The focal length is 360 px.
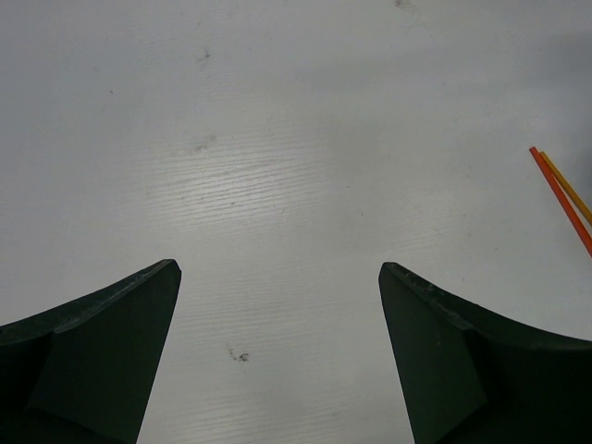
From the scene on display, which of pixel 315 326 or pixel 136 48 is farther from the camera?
pixel 136 48

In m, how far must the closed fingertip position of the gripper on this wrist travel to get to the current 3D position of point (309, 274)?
0.161

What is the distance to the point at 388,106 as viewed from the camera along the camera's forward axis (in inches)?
12.90

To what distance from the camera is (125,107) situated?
0.333 m

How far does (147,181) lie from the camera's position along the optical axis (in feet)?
1.056

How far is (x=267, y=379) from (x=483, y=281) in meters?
0.198

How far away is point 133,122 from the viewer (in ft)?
1.083

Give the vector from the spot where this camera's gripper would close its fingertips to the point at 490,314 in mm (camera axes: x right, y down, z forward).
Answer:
(56, 5, -59)

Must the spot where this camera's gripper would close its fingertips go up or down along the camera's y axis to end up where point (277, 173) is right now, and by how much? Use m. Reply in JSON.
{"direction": "up", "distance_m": 0.065}

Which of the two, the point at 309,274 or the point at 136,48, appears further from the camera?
the point at 136,48

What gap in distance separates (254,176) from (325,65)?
12.4cm

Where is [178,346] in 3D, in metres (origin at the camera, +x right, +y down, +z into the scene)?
(-0.095, 0.099, 0.301)

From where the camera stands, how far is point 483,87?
0.329m

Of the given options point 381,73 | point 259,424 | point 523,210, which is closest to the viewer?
point 259,424

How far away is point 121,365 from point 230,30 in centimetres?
33.1

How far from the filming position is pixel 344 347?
298 mm

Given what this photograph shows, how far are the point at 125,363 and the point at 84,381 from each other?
0.021 m

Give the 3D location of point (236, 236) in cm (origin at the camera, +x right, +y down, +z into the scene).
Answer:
(-4.8, 0.7, 31.3)

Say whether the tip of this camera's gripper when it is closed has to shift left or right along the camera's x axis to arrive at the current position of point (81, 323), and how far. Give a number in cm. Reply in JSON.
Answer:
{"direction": "left", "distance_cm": 4.3}

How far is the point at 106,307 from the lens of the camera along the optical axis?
93 mm

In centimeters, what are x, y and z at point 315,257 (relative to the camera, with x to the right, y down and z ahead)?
(2.0, 2.5, 30.9)

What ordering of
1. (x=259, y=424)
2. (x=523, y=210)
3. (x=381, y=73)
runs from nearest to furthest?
(x=259, y=424), (x=523, y=210), (x=381, y=73)

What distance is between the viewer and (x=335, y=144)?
1.061 feet

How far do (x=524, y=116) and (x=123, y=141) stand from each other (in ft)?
1.197

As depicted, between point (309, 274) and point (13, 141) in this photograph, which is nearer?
point (309, 274)

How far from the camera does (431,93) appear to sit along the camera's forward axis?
12.94 inches

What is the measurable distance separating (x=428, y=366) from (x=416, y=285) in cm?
2.5
